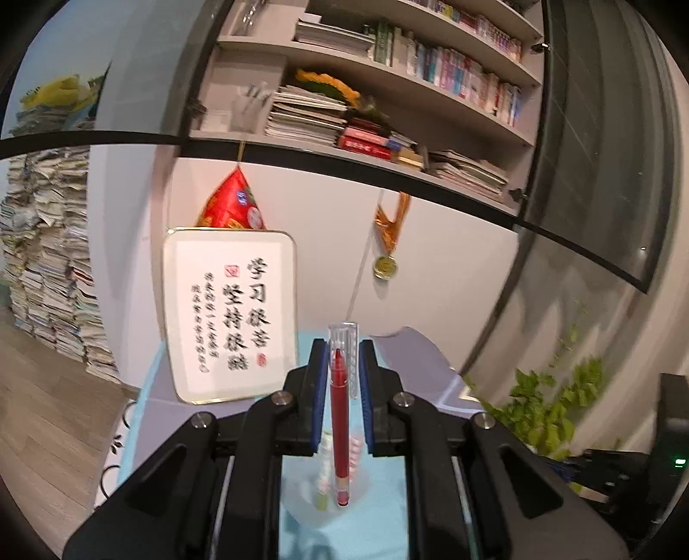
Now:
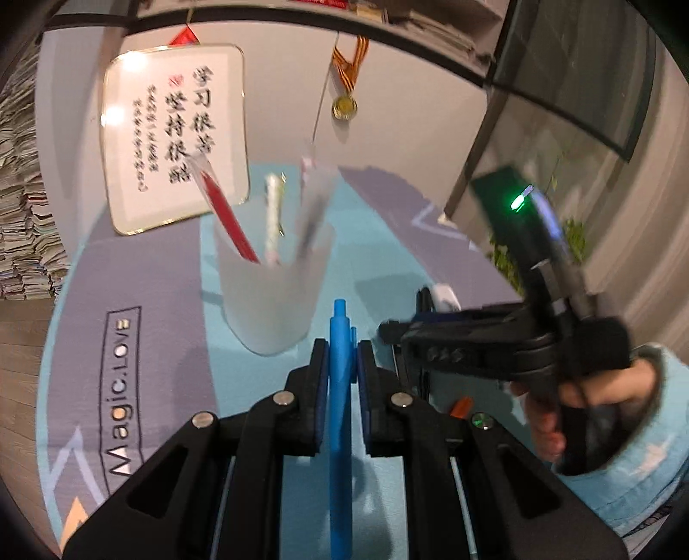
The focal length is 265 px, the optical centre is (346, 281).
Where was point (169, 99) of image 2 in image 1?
[226, 290]
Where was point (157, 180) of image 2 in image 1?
[217, 365]
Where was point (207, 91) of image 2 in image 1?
[261, 285]
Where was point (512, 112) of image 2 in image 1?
[540, 249]
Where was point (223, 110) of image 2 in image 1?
[276, 304]
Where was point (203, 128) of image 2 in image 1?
[259, 323]
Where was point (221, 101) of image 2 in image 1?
[275, 295]
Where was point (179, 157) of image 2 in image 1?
[237, 348]
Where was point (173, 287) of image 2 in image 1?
hidden
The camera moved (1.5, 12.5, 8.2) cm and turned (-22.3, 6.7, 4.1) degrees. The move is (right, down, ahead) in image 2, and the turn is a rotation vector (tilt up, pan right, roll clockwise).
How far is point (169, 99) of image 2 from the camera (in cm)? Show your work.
Match in image 1: (226, 290)
Lens distortion: too large to triangulate
Depth: about 20.9 cm
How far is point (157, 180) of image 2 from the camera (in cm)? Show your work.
Match in image 1: (217, 365)
Lens distortion: too large to triangulate
Depth: about 24.0 cm
